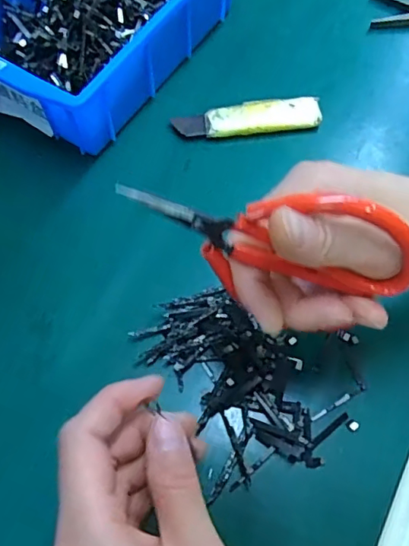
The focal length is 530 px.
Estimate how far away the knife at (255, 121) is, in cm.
38.6
